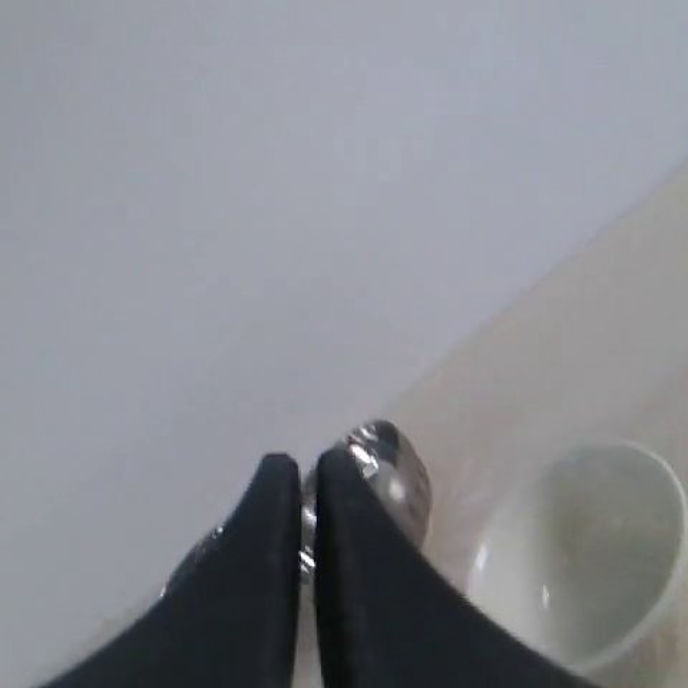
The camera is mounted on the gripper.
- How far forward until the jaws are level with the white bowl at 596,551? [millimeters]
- 231 millimeters.
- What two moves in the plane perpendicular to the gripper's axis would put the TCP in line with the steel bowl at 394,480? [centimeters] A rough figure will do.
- Right: 7 centimeters, down: 22 centimeters.
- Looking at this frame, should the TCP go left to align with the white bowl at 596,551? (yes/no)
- No.
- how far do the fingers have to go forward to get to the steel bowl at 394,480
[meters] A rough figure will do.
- 0.34 meters.
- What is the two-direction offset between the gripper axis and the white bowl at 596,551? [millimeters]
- Right: 169 millimeters, down: 197 millimeters.
